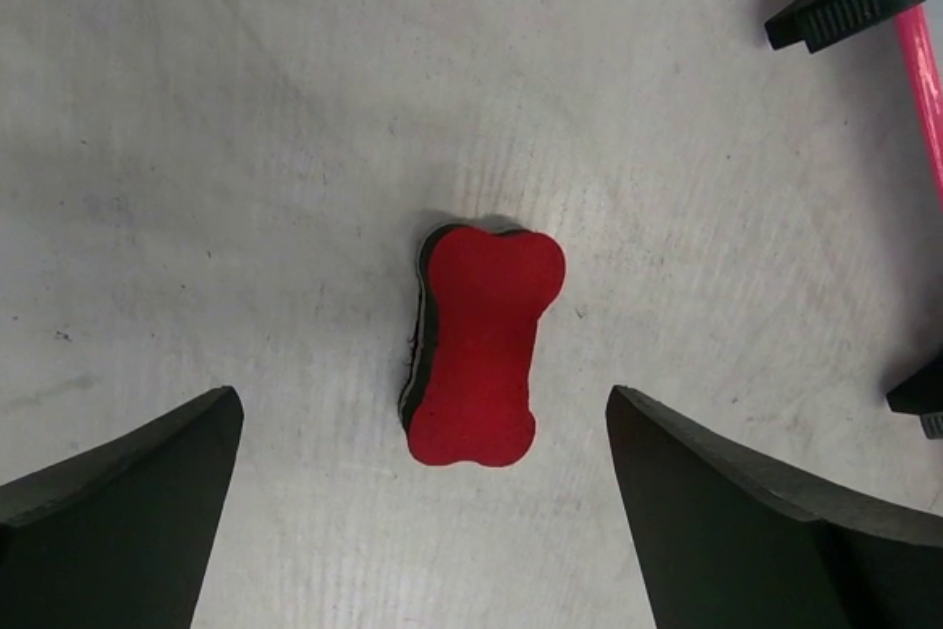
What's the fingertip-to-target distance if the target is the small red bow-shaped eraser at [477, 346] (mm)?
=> 32 mm
